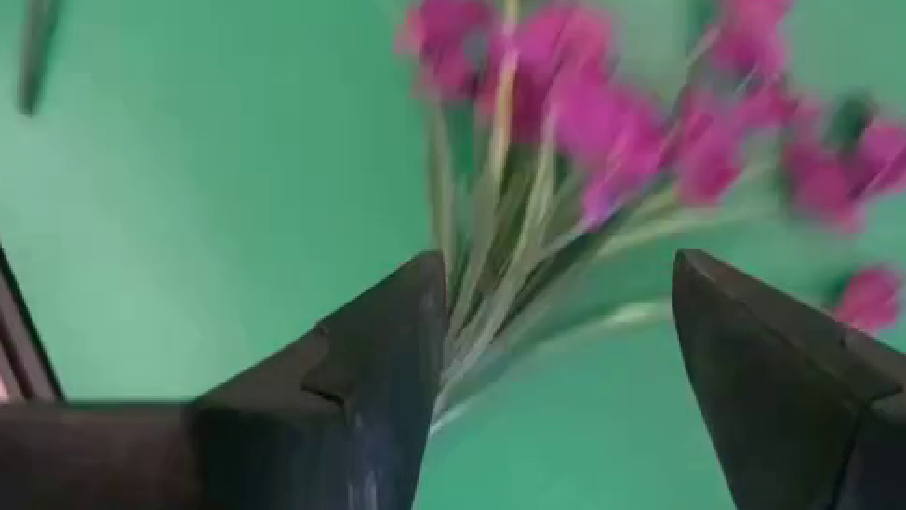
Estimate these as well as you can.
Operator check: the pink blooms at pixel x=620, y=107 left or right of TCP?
To bring the tool in line with the pink blooms at pixel x=620, y=107, nudge it right.
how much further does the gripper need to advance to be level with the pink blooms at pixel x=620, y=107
The pink blooms at pixel x=620, y=107 lies ahead of the gripper tips, along the gripper axis, by 92 mm.
